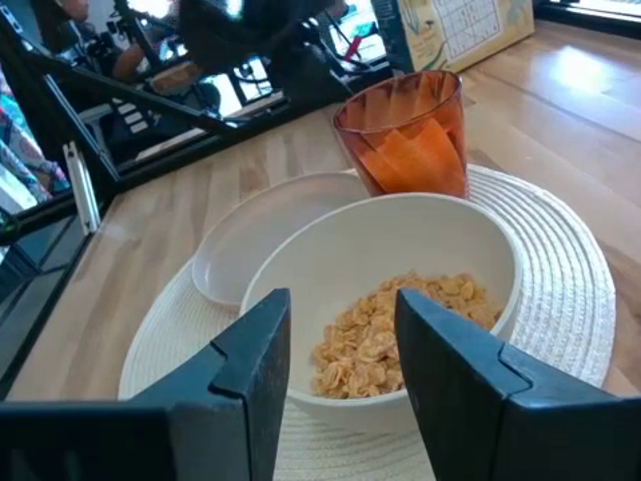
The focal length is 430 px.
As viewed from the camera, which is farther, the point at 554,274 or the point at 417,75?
the point at 417,75

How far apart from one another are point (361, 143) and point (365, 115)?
6.0cm

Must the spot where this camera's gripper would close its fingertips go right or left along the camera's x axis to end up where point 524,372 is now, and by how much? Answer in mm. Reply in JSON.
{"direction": "right", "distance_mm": 22}

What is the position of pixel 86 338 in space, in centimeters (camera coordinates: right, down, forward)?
(-23.1, 9.7, 42.4)

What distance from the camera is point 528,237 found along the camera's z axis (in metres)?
0.31

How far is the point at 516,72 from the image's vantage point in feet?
1.75

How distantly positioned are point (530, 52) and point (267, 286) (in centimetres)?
50.6

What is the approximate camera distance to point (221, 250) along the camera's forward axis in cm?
44.4

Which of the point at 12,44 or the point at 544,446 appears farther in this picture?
the point at 12,44

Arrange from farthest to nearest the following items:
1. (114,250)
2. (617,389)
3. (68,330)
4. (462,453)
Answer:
(114,250) → (68,330) → (617,389) → (462,453)

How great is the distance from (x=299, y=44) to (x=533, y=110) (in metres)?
0.25

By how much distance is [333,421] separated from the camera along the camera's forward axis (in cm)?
19.5

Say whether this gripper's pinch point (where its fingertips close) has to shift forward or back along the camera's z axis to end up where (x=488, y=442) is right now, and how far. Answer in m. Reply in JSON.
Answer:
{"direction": "back", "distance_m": 0.046}

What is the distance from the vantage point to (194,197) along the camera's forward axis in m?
0.60

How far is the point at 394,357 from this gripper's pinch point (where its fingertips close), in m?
0.14

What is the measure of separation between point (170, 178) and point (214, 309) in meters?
0.40

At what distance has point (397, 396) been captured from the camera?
0.17 m

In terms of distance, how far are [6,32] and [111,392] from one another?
0.53 meters

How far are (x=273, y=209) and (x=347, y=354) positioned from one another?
0.26 meters

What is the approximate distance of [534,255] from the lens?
0.30 m

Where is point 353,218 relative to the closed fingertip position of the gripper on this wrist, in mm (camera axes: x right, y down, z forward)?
(13, -33, 178)

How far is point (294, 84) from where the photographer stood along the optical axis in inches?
18.50

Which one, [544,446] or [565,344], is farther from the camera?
[565,344]

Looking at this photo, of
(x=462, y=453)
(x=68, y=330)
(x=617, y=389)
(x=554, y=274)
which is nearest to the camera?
(x=462, y=453)

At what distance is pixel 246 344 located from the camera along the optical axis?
0.07 m

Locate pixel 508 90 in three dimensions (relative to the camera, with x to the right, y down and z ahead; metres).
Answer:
(0.218, -0.175, 0.508)

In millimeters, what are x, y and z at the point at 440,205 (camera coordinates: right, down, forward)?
(71, -21, 262)
